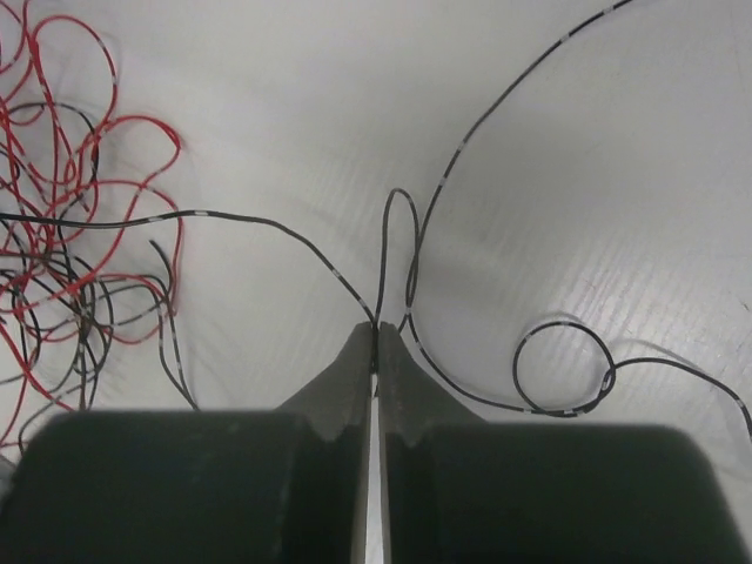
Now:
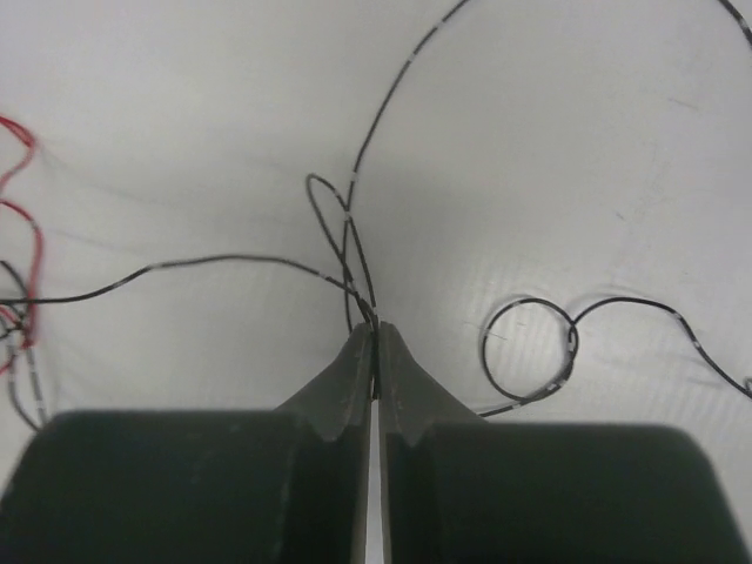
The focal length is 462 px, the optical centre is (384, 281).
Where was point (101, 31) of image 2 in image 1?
[241, 39]
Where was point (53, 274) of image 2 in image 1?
[190, 256]
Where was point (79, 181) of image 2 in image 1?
[215, 178]
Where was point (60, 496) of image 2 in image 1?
on the gripper
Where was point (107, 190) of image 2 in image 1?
[237, 189]
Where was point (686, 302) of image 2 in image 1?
out of view
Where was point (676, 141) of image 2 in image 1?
out of view
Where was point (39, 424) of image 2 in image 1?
[175, 378]
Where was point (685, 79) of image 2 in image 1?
out of view
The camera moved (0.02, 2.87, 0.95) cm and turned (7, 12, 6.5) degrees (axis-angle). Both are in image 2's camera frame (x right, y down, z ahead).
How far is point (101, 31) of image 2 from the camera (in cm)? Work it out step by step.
Same point in image 1: (241, 39)
Lens distortion: small
Corrected for the turn = (241, 39) rotated by (-7, -12, -6.5) degrees = (112, 111)
Shift in y = 111 - 31 = 80 px
Pixels from centre = 111 - 281 = -170 px
Depth = (focal length × move down - pixels from centre × move ahead) / shift = (462 × 2.87 - (-170) × 0.95) / 80 = (1325.94 - (-161.5)) / 80 = 1487.44 / 80 = 18.6 cm
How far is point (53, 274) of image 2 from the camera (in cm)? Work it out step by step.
Same point in image 1: (190, 256)
Lens distortion: too large to triangulate
Depth by eye ≈ 17.9 cm
